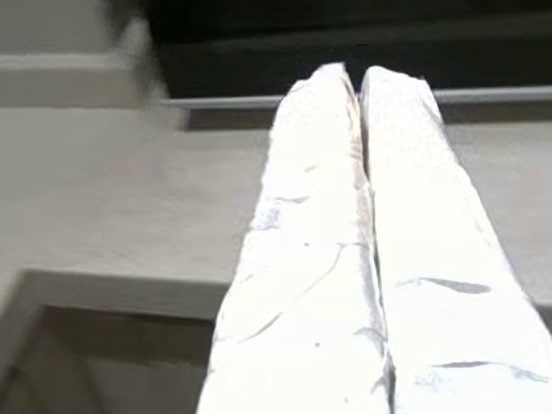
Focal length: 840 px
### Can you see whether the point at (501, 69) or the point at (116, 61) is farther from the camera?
The point at (116, 61)

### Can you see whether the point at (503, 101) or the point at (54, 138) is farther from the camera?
The point at (54, 138)

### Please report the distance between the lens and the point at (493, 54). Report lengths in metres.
0.53 meters

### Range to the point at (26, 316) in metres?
0.57 meters

